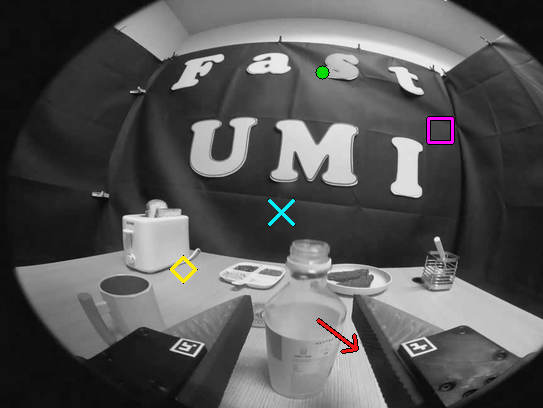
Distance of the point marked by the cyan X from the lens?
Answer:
0.781 m
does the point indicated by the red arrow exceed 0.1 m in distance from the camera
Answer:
yep
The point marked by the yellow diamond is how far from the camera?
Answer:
0.511 m
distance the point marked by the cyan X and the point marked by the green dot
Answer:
0.815 m
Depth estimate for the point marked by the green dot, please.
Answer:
0.810 m
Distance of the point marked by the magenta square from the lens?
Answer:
0.684 m
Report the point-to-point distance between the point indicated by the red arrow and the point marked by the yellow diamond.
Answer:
0.477 m
